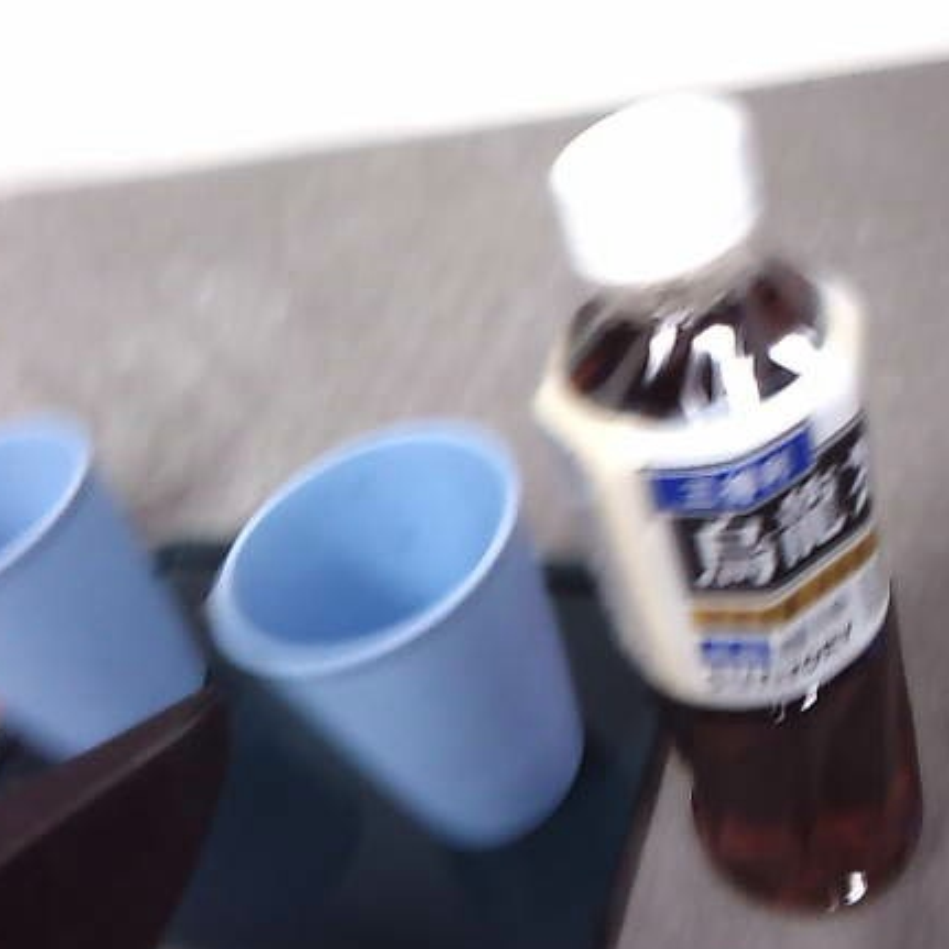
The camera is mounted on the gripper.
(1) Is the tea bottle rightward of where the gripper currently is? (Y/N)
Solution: Y
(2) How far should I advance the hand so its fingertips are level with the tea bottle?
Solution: 5.5 centimeters
